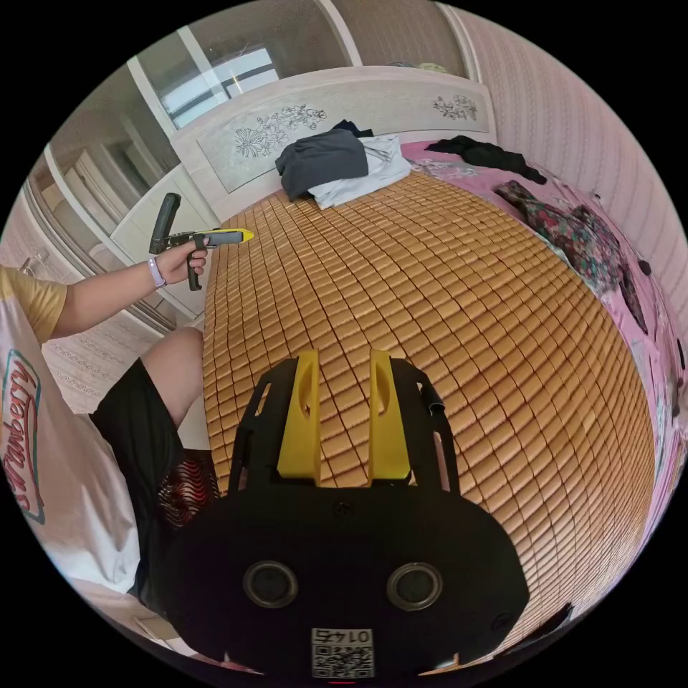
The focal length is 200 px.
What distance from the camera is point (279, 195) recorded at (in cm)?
71.0

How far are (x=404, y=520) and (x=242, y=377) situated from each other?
0.34m

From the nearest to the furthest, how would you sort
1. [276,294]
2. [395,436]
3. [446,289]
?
[395,436], [446,289], [276,294]

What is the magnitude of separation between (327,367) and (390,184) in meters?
0.64

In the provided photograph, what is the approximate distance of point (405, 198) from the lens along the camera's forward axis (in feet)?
1.52

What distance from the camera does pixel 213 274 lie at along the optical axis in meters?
0.53

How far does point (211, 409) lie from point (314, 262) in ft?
1.19

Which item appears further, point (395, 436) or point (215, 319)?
point (215, 319)

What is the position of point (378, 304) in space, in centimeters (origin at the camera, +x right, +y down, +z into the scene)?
(5.7, -7.6, 32.4)

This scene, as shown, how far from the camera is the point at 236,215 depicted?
738mm

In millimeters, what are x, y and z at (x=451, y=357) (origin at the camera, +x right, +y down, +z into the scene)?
(151, 10, 260)

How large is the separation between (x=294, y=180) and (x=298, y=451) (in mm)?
793

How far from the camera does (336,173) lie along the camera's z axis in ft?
1.56

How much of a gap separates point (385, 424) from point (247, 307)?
41.7 centimetres

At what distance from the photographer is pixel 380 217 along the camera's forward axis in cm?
43.8

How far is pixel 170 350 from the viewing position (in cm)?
36.2

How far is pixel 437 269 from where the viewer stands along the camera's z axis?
1.076ft

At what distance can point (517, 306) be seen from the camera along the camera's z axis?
26.3 cm

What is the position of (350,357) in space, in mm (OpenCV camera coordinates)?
(9, 10, 294)

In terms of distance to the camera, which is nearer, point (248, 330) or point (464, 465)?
point (464, 465)

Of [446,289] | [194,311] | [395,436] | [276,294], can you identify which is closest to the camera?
[395,436]

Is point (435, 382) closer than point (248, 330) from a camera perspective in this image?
Yes

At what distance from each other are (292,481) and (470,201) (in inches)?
27.54
